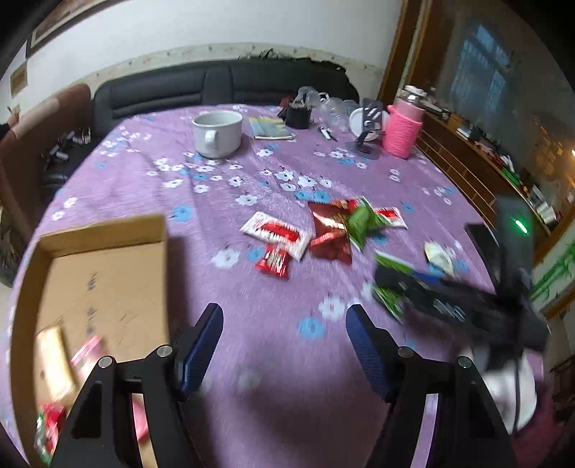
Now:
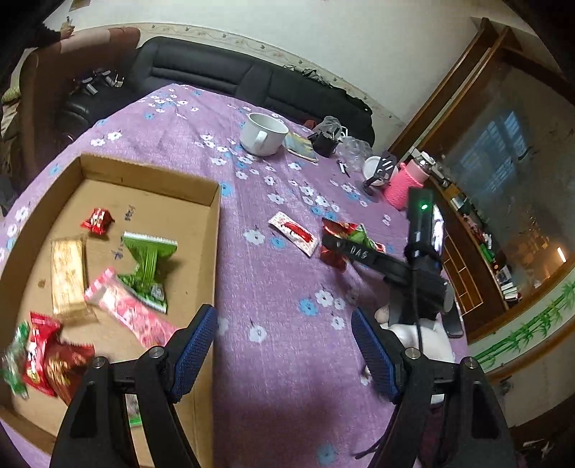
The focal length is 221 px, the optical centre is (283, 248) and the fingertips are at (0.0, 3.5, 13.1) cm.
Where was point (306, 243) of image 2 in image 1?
[293, 243]
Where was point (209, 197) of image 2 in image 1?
[158, 232]
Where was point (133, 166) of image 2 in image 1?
[81, 231]
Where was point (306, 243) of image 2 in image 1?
[292, 243]
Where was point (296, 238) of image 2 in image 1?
[278, 241]
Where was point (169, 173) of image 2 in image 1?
[116, 224]
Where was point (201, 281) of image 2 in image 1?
[166, 338]
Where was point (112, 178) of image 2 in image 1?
[74, 249]
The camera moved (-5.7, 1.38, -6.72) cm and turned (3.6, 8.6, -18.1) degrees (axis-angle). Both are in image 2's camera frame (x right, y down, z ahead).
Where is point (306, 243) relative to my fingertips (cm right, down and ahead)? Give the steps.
In image 1: (293, 243)
Lens distortion: small
With the camera's turn undone = (293, 243) rotated by (-3.6, -8.6, 18.1) degrees = (259, 255)
Parallax in x = 259 - 306 = -47 px
Pixels from centre = 259 - 283 = -24 px
Depth = (focal length * move right - pixels from centre * move ahead) / parallax = (221 * (-5.7) - (-24) * (-6.72)) / (-47) = (-1259.7 - 161.28) / (-47) = -1420.98 / (-47) = 30.2 cm
Right of the camera = (x - centre x) * depth / focal length = (306 - 283) * 30.2 / 221 = 3.1 cm
Down from the camera = (y - centre y) * depth / focal length = (243 - 248) * 30.2 / 221 = -0.7 cm
Offset = (right, down, depth) - fingertips = (3.1, -0.7, 30.2) - (0.0, 3.5, 13.1) = (3.1, -4.2, 17.1) cm
Between the fingers? no
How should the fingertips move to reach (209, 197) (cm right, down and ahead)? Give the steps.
In image 1: (158, 232)
Lens distortion: too large to triangulate
Depth by eye ~ 26.1 cm
Right of the camera ~ -9.3 cm
Down from the camera ~ -6.3 cm
Offset = (right, down, depth) - fingertips = (-9.3, -6.3, 26.1) - (0.0, 3.5, 13.1) = (-9.3, -9.8, 13.0) cm
Between the fingers? no
